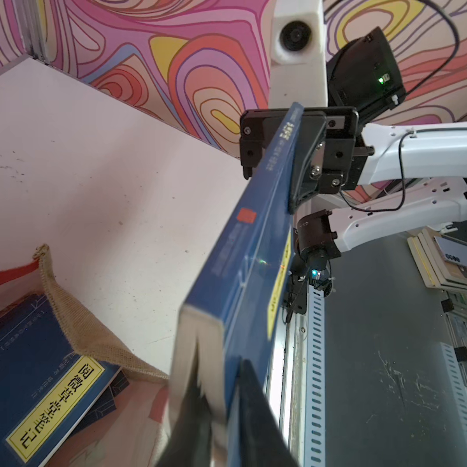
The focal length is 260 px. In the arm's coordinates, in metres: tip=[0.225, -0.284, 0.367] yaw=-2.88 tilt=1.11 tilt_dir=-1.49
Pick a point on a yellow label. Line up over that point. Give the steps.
Yellow label: at (67, 393)
Going straight down, the gripper lands at: (156, 405)
Error right in the image ≈ -0.083 m
Error up in the image ≈ 0.013 m
Image right, in the arm's axes = (cos(yaw), sin(yaw)) = (cos(-2.88), sin(-2.88)) = (-0.966, -0.259)
Image up, in the arm's axes = (-sin(yaw), cos(yaw)) = (0.259, -0.966)
Move = error right * image right + error up * image up = -0.083 * (-0.966, -0.259) + 0.013 * (0.259, -0.966) = (0.084, 0.009) m
New position = tip + move = (0.225, -0.284) + (0.084, 0.009) = (0.309, -0.275) m
Distance to move = sqrt(0.084^2 + 0.009^2) = 0.084 m
Already lined up (within 0.02 m)? 0.084 >= 0.02, so no
